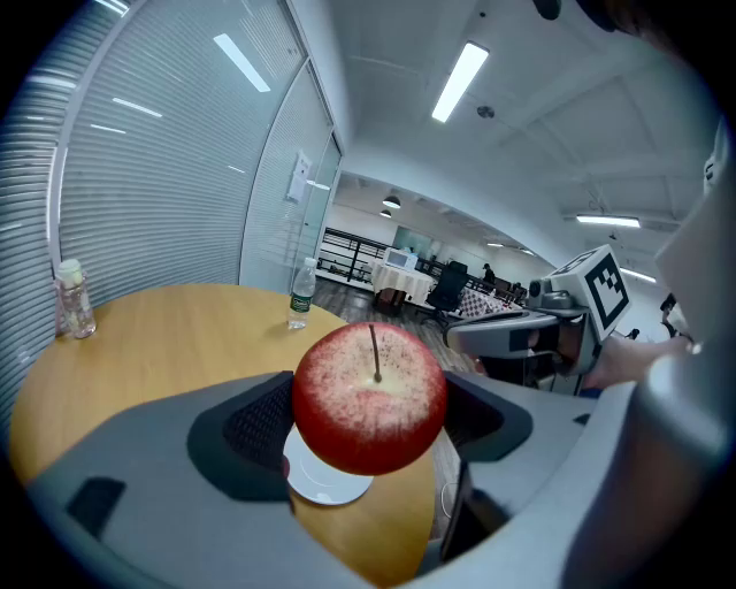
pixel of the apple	(372, 396)
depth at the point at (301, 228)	2.07 meters
